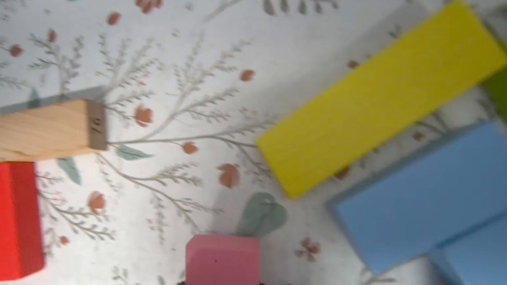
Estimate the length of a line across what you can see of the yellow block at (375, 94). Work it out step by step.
Real size ≈ 2.8 cm
Edge pixels: (358, 67), (400, 131)
Size in the image = sqrt((400 - 358)^2 + (131 - 67)^2) = 77 px
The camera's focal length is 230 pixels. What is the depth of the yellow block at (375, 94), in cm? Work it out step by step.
Distance = focal length * real size / size in the image = 230 * 2.8 / 77 = 8.4 cm
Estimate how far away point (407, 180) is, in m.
0.086
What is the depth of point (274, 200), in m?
0.109
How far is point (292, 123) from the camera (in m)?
0.094
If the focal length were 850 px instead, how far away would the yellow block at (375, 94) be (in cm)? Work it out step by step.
Distance = focal length * real size / size in the image = 850 * 2.8 / 77 = 30.9 cm
